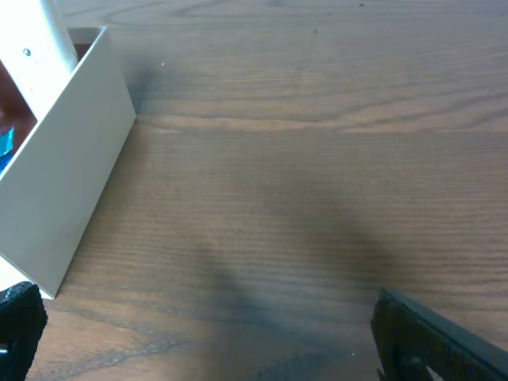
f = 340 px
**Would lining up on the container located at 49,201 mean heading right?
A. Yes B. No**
B.

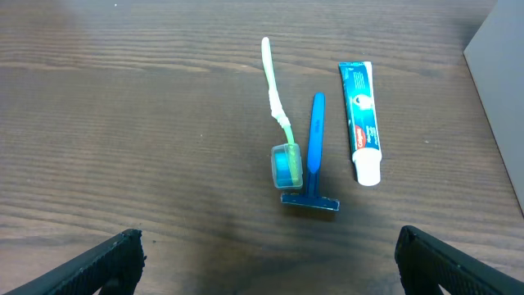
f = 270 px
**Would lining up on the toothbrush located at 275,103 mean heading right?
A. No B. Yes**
B.

